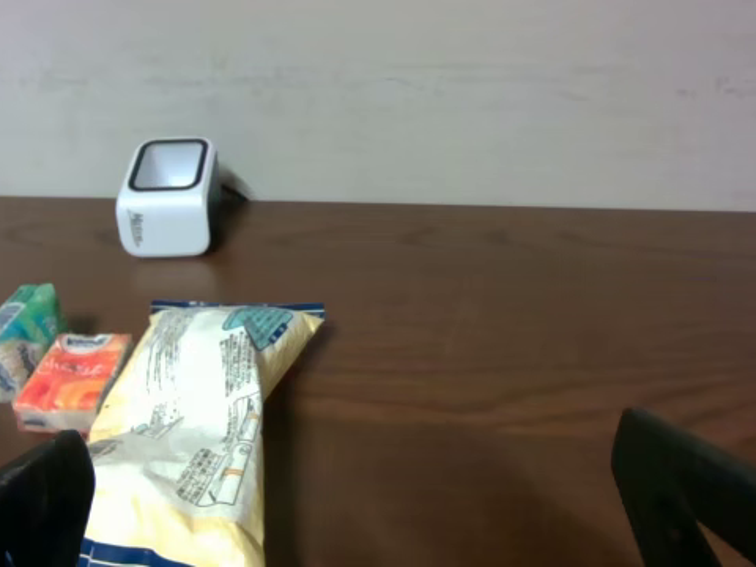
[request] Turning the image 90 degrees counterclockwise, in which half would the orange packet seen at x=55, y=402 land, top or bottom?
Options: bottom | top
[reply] bottom
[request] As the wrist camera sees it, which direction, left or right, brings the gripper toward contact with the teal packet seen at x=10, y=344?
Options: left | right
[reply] left
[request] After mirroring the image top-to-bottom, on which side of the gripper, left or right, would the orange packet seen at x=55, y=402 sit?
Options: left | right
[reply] left
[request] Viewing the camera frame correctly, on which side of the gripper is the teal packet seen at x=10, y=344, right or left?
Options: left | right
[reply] left
